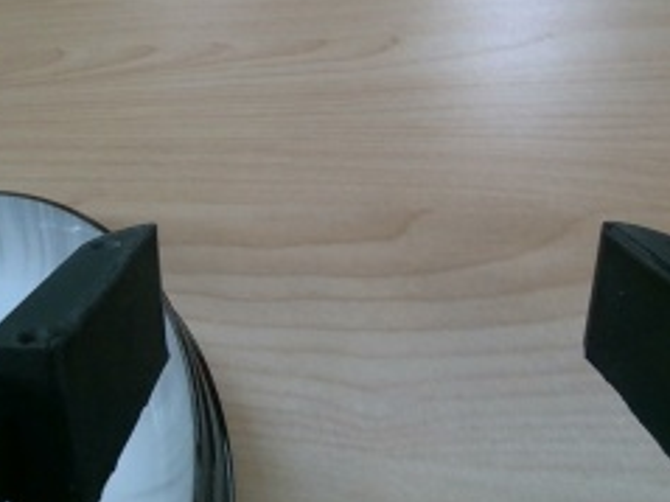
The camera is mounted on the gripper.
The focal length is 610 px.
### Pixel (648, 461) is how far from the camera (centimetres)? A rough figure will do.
16

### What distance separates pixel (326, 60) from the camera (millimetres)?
268

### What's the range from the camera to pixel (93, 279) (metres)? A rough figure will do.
0.08

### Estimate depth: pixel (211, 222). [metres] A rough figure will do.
0.23

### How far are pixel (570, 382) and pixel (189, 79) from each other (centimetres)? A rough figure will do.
20

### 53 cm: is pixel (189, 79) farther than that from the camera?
no

